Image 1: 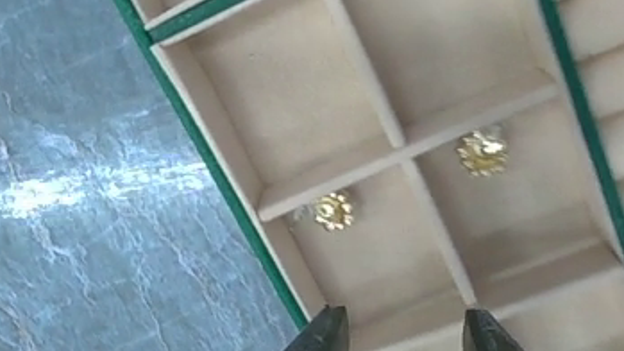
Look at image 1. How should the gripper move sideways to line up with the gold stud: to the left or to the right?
right
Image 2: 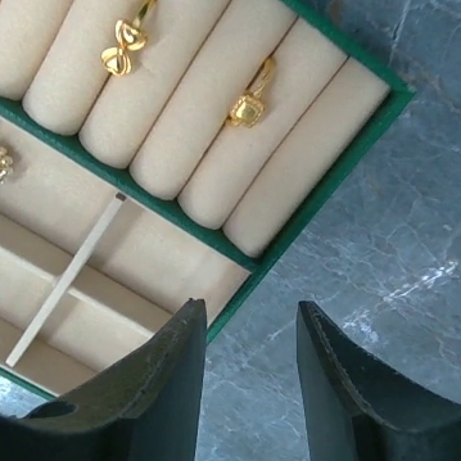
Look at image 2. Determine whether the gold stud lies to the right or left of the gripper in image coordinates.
left
